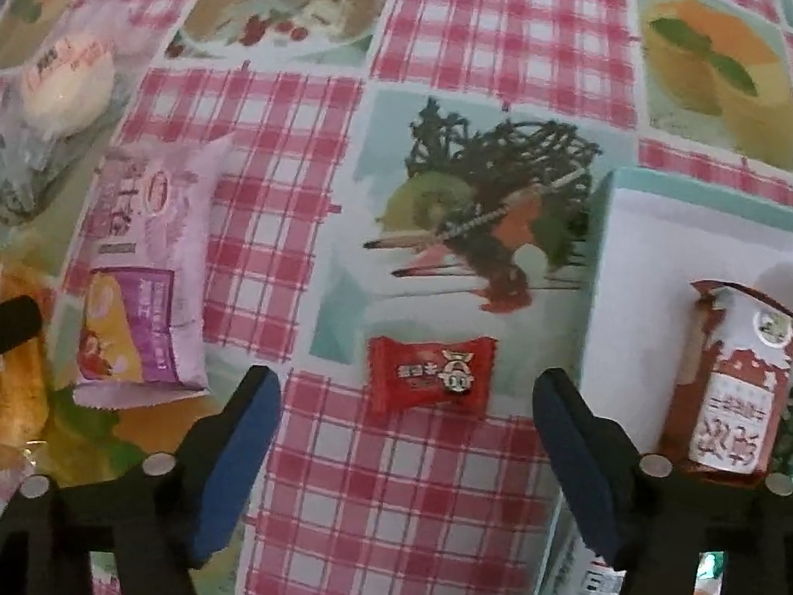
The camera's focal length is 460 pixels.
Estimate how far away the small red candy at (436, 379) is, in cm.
15.5
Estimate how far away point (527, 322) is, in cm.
16.0
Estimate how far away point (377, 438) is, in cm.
15.0
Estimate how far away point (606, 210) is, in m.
0.138
